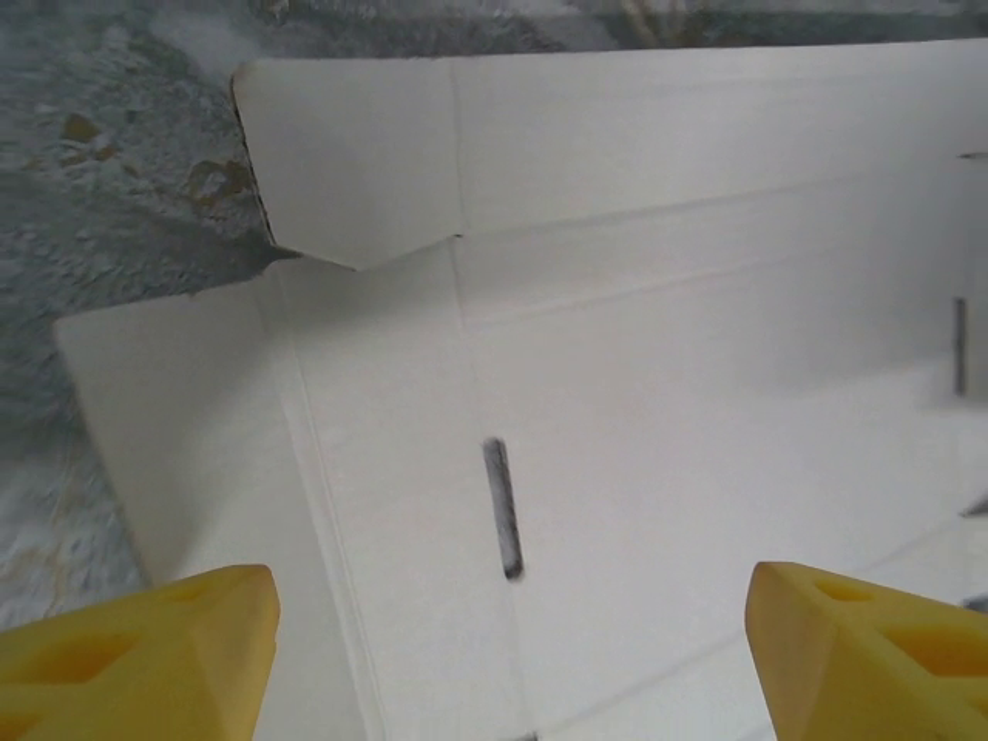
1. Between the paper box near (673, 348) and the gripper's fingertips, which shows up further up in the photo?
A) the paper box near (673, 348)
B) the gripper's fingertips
A) the paper box near (673, 348)
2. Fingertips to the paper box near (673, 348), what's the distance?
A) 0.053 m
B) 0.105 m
B) 0.105 m
